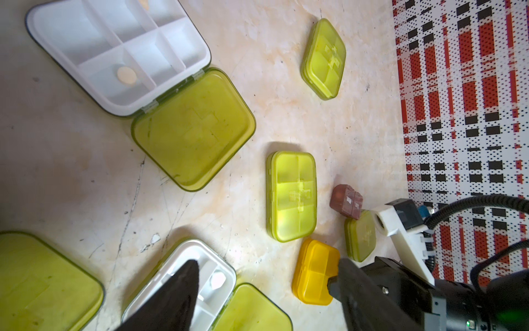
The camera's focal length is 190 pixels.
Relative to the gripper's fingertips, the pale tablet is positioned 9.7 cm to the left, 8.0 cm up and 7.8 cm forward.
Relative to my fingers, the little brown box at column 346, row 202 is on my right.
The lateral offset of the small lime box at column 360, row 236 from the gripper fingertips is 15.8 cm to the right.
